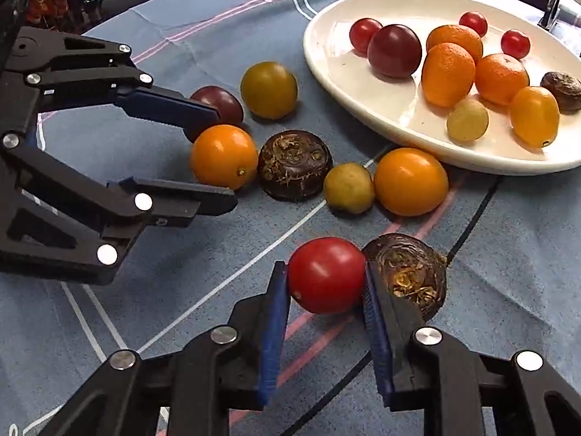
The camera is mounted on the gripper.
1. Distance of the red tomato at (x=326, y=269) from the lens, in cm?
~11.0cm
2. Let me know whether the large orange fruit at (x=408, y=177) exceeds 2.7cm in width. Write 1 for yes and 0 for no.
1
3. need width of the red tomato at (x=326, y=269)
Report lengths in cm.
~2.6cm
4. Which has more distance from the camera: the large orange fruit at (x=408, y=177) or the white plate at (x=393, y=108)?
the white plate
5. how far away is the dark wrinkled fruit at (x=295, y=163) from the camera in this shot
Report lengths in cm.
~17.9cm
